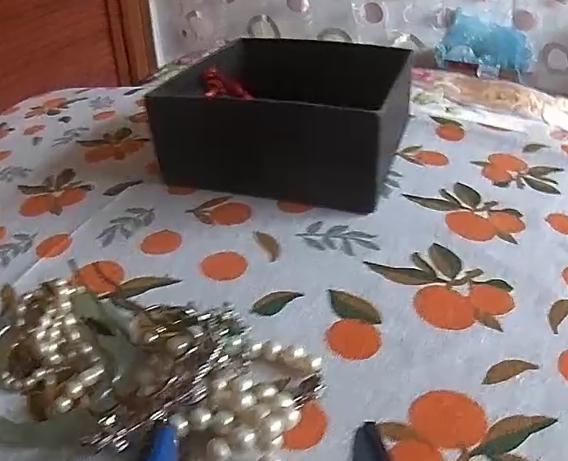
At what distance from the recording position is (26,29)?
98.5 centimetres

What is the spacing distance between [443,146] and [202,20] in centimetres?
216.5

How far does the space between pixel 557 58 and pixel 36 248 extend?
2.075m

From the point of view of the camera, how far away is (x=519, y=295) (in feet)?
0.659

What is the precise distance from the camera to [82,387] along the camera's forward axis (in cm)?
15.8

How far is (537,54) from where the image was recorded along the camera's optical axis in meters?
1.770

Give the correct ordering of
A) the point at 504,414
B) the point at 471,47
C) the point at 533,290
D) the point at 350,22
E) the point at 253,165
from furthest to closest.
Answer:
the point at 350,22 → the point at 471,47 → the point at 253,165 → the point at 533,290 → the point at 504,414

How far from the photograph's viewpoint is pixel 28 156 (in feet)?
1.152

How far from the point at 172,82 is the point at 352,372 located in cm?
19.7

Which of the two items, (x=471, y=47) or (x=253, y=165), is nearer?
(x=253, y=165)

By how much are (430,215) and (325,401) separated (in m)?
0.128

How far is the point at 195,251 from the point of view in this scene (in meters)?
0.234

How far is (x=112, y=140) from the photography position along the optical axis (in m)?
0.353

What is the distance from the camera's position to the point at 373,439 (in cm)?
10.6

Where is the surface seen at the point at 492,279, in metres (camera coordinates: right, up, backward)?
(0.094, -0.020, -0.210)

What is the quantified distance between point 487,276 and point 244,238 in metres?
0.116

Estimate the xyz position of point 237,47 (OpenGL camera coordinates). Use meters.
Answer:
(-0.032, 0.134, -0.343)

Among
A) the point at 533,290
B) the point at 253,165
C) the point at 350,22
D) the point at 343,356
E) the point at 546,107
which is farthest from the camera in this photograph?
the point at 350,22

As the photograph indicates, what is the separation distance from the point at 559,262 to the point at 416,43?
77.92 inches

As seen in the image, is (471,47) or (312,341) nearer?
(312,341)

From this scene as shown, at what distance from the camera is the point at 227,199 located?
0.270 metres

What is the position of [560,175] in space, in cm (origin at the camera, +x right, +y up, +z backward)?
(18.2, 4.3, -29.1)

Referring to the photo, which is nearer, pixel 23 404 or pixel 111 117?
pixel 23 404
